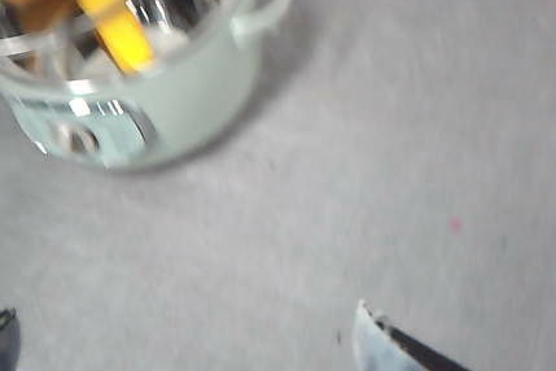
The gripper should point straight at the corn. How far must it move in each in-plane direction? Reply in plain English.
=> Move the gripper 74 mm left and 40 mm up.
Quick check: fingertips to the corn, along the approach axis, how far? Reply in plain English.
=> 437 mm.
